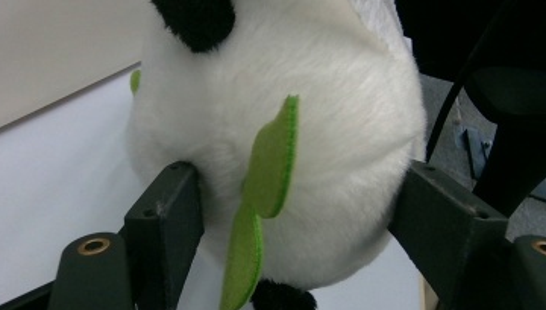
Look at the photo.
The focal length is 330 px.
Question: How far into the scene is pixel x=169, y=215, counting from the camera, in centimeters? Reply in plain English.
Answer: The estimated depth of pixel x=169, y=215 from the camera is 7.4 centimeters.

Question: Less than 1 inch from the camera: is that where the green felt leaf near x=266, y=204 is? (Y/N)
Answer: N.

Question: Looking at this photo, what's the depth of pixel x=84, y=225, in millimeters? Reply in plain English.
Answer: Relative to the camera, pixel x=84, y=225 sits at a depth of 222 millimeters.

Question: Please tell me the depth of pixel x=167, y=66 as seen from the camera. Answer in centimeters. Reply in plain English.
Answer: Pixel x=167, y=66 is at a depth of 9.3 centimeters.

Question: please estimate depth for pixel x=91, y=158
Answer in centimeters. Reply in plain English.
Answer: The camera sees pixel x=91, y=158 at a depth of 25.9 centimeters.

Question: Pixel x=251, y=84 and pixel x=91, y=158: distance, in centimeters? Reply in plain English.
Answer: Taking depth into account, pixel x=251, y=84 and pixel x=91, y=158 are 20.8 centimeters apart.

